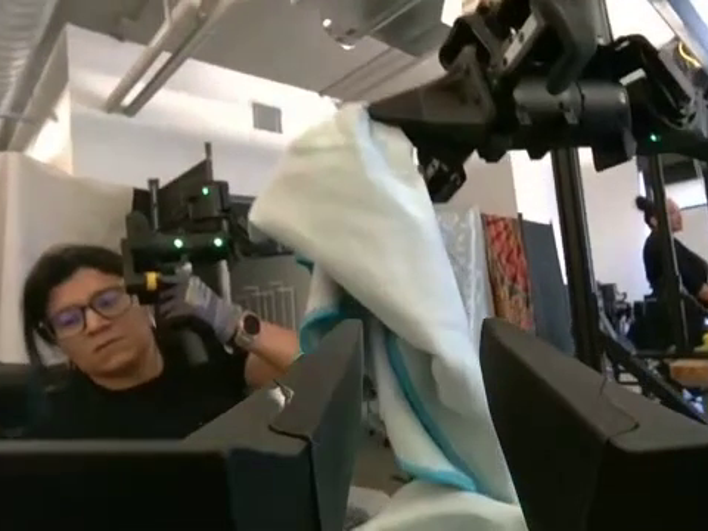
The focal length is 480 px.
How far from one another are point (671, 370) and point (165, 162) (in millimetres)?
3419

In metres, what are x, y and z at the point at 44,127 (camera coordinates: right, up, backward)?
(-2.323, 1.042, -3.768)

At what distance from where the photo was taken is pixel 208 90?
3914 millimetres

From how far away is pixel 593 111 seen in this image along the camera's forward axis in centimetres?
34.5

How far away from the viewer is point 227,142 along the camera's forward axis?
391.6cm

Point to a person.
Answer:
[87, 332]

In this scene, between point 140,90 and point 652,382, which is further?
point 140,90

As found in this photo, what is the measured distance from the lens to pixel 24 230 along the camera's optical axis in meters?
1.21

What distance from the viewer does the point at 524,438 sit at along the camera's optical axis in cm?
8.2

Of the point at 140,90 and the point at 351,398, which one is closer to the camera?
the point at 351,398

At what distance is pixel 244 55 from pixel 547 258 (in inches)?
125.76

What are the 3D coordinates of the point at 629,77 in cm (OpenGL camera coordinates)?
(22.5, 15.4, -37.2)

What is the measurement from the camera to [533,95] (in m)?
0.32

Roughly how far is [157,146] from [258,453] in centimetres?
396.0

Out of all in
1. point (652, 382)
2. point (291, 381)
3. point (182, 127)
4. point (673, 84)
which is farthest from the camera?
point (182, 127)

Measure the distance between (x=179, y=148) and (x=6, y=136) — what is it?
156.9 centimetres

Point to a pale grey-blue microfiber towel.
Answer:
(379,280)

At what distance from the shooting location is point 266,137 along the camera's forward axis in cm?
409.4

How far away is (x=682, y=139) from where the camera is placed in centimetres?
37.7
